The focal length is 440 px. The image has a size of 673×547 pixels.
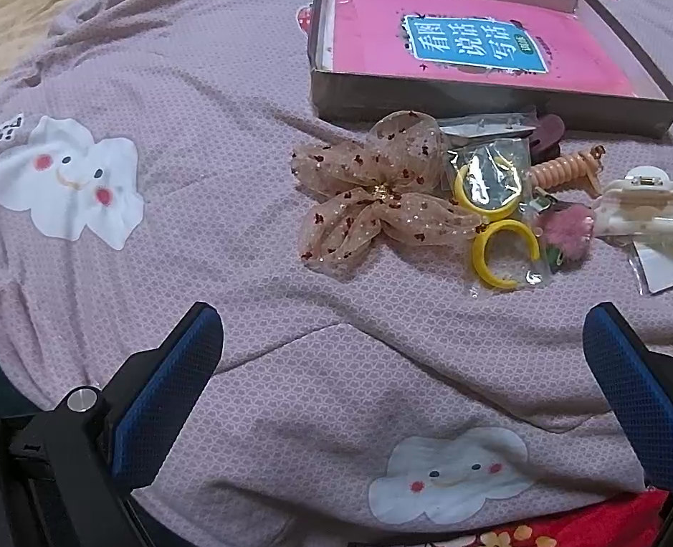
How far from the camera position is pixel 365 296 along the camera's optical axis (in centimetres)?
22.2

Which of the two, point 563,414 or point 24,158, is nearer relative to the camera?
point 563,414

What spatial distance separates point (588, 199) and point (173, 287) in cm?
26.6

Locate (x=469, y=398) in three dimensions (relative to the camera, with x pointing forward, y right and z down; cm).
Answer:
(21.0, 6.4, 6.5)

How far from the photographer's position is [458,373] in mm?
206

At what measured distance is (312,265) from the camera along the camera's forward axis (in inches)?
8.76

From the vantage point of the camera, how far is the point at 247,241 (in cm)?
24.1

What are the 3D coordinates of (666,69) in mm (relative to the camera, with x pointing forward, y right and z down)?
(341, 355, -207)

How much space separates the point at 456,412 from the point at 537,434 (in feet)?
0.174

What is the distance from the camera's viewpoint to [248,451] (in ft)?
0.641

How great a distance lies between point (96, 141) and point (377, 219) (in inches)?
8.53

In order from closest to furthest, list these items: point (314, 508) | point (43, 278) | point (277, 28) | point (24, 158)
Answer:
point (314, 508) < point (43, 278) < point (24, 158) < point (277, 28)

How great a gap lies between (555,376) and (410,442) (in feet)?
0.271

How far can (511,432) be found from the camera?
0.698 feet

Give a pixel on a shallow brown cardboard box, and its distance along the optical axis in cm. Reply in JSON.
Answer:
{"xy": [494, 105], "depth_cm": 26.6}

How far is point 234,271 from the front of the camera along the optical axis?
0.772 ft

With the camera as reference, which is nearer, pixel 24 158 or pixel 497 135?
pixel 497 135

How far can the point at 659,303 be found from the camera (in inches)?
8.65
